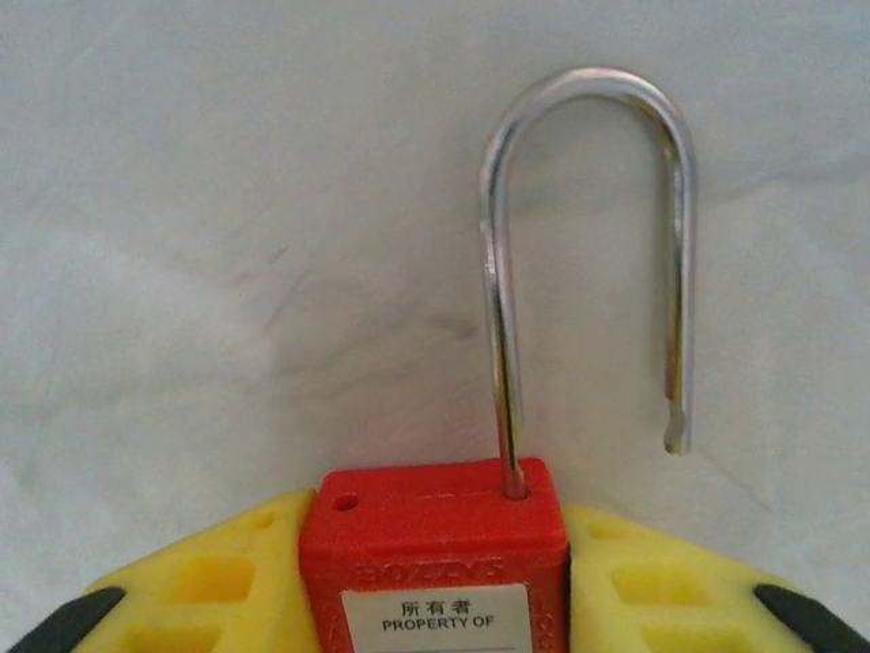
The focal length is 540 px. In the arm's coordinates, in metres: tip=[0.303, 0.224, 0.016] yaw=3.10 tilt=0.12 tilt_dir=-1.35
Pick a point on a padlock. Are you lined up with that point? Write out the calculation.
Padlock: at (432, 558)
Where the gripper would land: (437, 529)
Offset right in the image ≈ 0.000 m
Offset up in the image ≈ 0.009 m, after correcting for the viewing angle (in raw pixels, the point is below the landing spot)
Image right, in the arm's axes = (cos(yaw), sin(yaw)) = (cos(3.10), sin(3.10)) = (-0.999, 0.042)
Image up, in the arm's axes = (-sin(yaw), cos(yaw)) = (-0.042, -0.999)
Move = offset right × image right + offset up × image up = 0.000 × (-0.999, 0.042) + 0.009 × (-0.042, -0.999) = (0.000, -0.009) m
New position = tip + move = (0.303, 0.224) + (0.000, -0.009) = (0.303, 0.215) m
Distance to move = √(0.000² + (-0.009)²) = 0.009 m
Lined up (within 0.02 m)? 0.009 < 0.02, so yes
